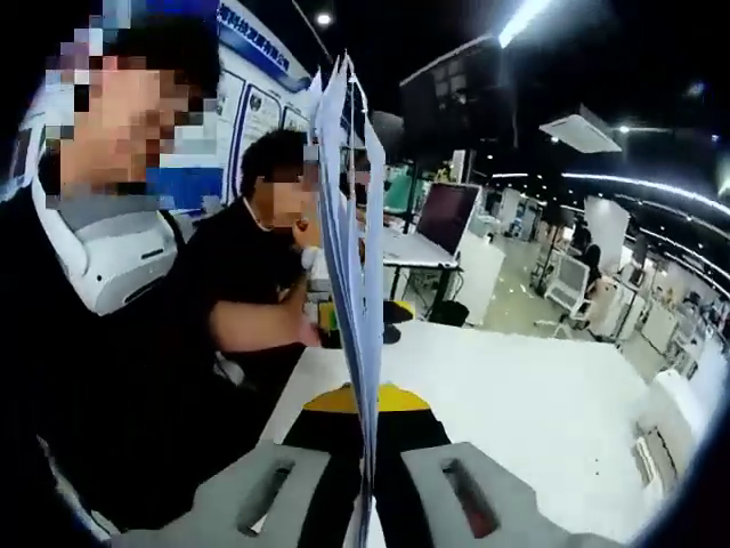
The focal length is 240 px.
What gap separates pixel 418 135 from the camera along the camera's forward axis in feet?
2.723

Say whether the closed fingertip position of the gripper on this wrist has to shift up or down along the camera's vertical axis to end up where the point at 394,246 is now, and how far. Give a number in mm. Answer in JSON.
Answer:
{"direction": "up", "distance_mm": 161}

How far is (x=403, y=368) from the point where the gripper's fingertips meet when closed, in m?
0.361

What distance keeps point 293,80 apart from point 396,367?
9.826 feet

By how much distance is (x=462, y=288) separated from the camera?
2.008m

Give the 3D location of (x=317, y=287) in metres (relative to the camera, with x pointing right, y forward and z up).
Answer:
(-0.065, 0.321, -0.013)

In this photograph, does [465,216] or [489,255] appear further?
[489,255]

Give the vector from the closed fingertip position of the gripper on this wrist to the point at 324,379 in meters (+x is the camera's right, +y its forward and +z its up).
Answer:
(-0.085, 0.273, -0.128)

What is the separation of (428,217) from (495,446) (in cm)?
80.1

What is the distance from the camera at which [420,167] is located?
149.0cm

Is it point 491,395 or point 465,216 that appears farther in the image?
point 465,216

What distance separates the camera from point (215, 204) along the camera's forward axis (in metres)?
1.516

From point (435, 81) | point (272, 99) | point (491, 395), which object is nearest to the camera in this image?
point (491, 395)

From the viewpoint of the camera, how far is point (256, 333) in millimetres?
406

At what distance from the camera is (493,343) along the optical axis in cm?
57.4

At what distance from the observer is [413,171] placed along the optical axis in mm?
1504

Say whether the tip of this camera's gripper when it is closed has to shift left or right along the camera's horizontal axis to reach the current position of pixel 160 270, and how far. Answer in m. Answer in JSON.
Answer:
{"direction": "left", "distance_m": 0.259}

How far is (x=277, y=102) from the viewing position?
6.153ft

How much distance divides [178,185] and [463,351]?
173.8 cm

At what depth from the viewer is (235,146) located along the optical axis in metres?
1.526

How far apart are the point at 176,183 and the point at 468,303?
2.484m

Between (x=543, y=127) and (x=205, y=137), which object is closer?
(x=205, y=137)

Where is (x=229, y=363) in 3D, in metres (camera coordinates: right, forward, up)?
(-0.332, 0.494, -0.211)

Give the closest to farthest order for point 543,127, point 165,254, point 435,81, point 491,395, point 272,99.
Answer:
point 165,254 → point 491,395 → point 435,81 → point 272,99 → point 543,127

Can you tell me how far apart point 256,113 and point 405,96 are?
1565 millimetres

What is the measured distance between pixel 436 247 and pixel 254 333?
613 millimetres

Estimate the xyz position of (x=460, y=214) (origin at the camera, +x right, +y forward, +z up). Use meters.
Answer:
(0.292, 0.684, 0.196)
